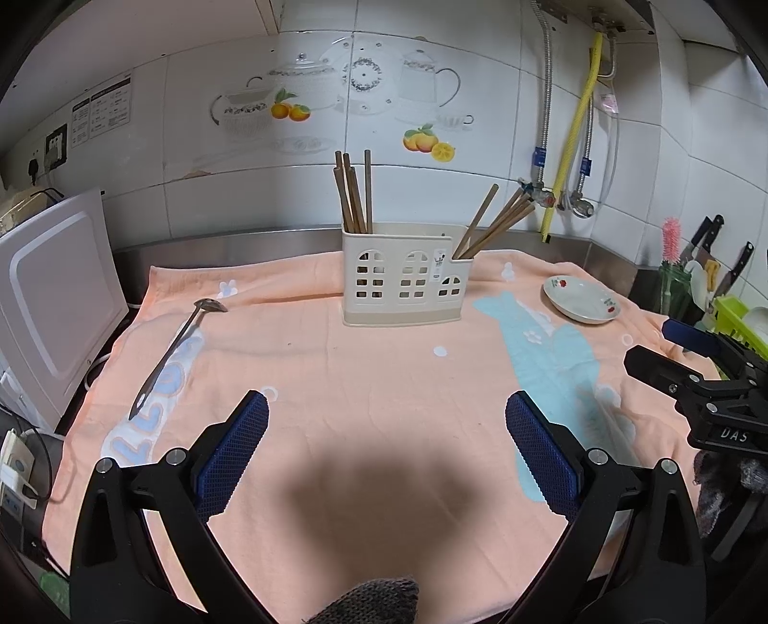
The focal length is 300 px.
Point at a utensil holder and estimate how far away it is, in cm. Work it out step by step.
Position in the image: (401, 274)
Edges: (344, 275), (469, 274)
Size in pixels = √((469 - 344)² + (275 - 274)²) = 125 px
Real size ≈ 18.7 cm
Distance from the camera = focal length · real size / size in pixels = 300 · 18.7 / 125 = 44.9 cm
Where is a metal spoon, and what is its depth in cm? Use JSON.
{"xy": [204, 304], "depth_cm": 39.4}
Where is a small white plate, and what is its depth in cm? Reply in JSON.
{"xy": [585, 302], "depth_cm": 54.8}
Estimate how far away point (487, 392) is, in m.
0.339
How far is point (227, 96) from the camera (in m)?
0.333
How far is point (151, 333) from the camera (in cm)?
33.3
